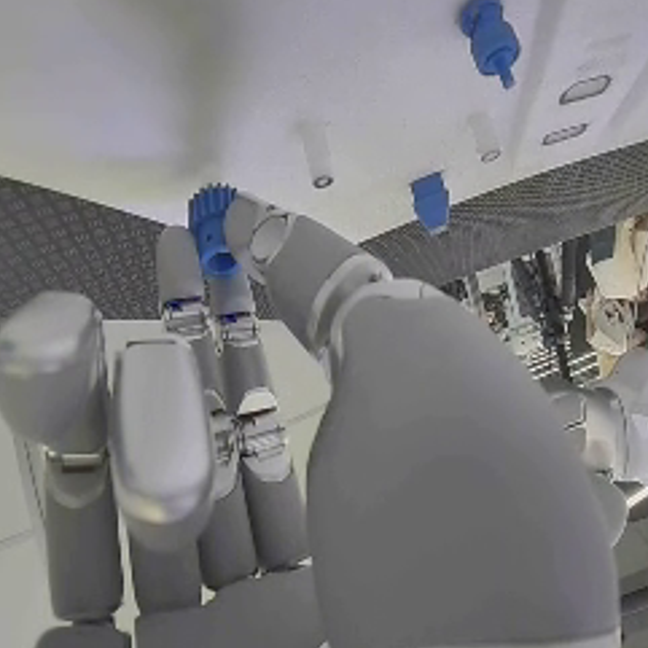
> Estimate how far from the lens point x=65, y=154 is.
About 0.094 metres.
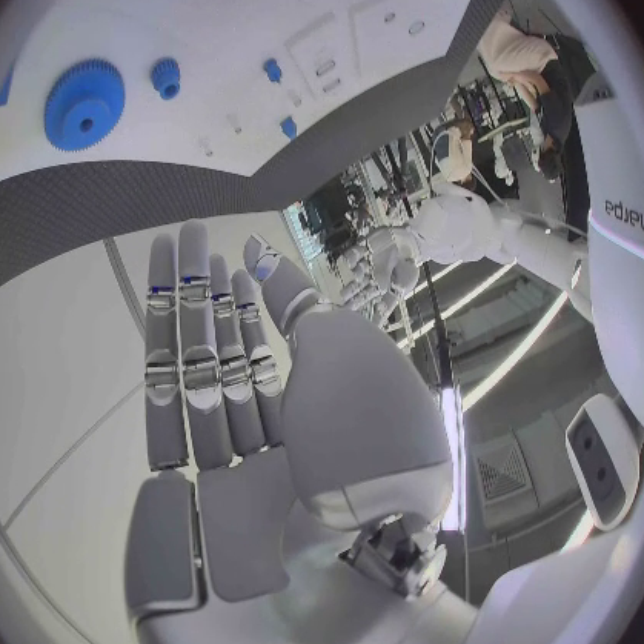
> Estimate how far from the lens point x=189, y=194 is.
About 0.276 metres.
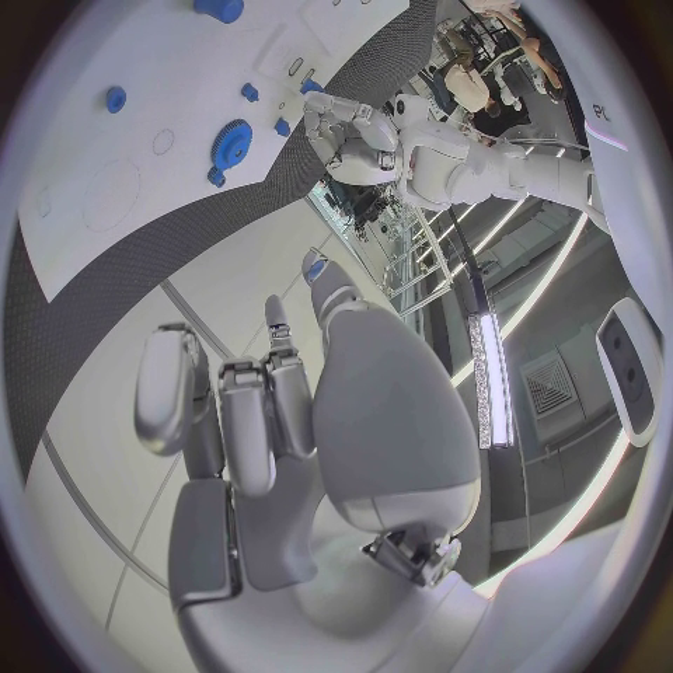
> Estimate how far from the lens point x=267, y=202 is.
About 0.458 metres.
